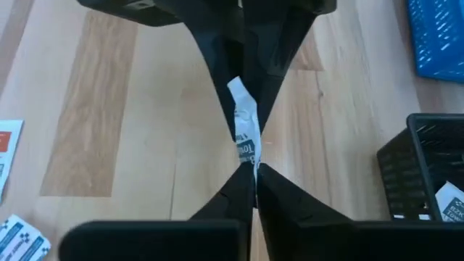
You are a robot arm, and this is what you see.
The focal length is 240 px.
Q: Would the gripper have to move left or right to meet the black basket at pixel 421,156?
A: right
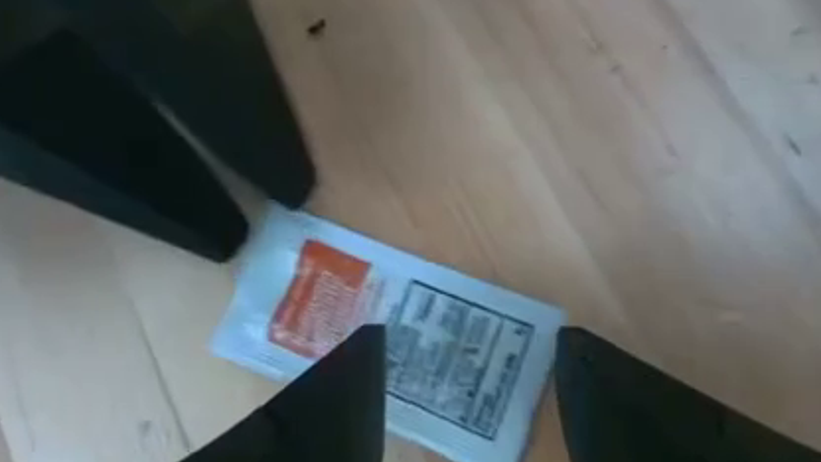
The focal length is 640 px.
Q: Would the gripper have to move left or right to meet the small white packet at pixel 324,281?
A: left
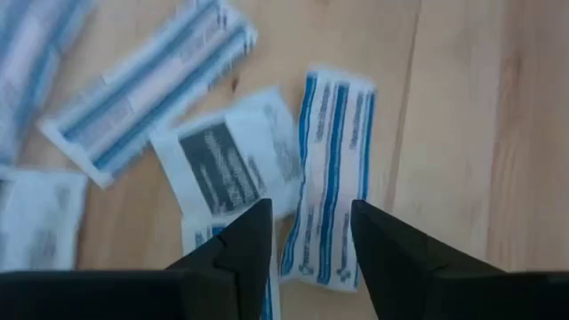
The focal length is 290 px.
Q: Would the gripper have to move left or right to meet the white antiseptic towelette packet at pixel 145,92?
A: left
